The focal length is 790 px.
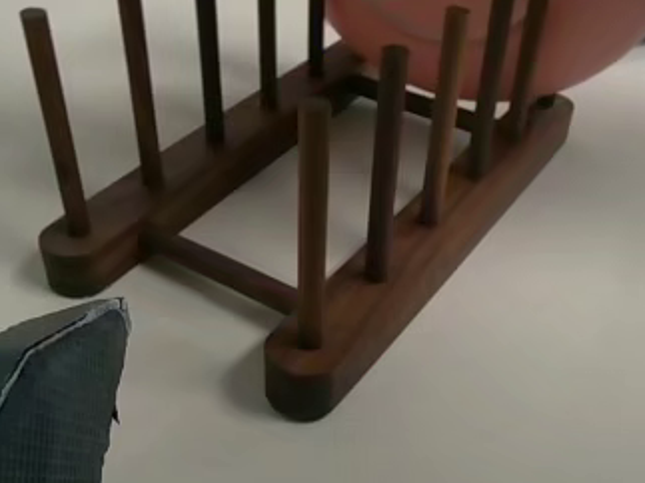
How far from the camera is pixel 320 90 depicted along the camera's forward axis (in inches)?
14.44

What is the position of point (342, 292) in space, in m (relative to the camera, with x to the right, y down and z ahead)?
(0.006, 0.016, 0.251)

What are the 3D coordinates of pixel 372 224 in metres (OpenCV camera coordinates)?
(0.015, -0.005, 0.245)

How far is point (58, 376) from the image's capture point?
8.1 cm

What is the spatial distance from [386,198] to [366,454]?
0.243 ft

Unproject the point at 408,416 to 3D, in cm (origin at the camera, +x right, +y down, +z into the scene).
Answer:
(2.5, 5.1, 23.4)

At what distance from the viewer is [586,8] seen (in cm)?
29.6

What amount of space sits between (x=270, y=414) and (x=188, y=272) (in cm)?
7.2

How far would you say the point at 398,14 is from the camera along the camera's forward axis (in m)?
0.345

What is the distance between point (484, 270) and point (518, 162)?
5.6 centimetres

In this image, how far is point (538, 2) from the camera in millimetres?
298

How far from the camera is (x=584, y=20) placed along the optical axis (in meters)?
0.300

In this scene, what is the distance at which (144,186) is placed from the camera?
30.0cm

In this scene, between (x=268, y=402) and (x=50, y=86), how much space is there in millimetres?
114

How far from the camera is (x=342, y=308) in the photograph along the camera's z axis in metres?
0.245

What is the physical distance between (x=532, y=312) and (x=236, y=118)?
14.8 centimetres

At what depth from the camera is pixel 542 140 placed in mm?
336

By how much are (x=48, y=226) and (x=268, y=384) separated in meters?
0.102
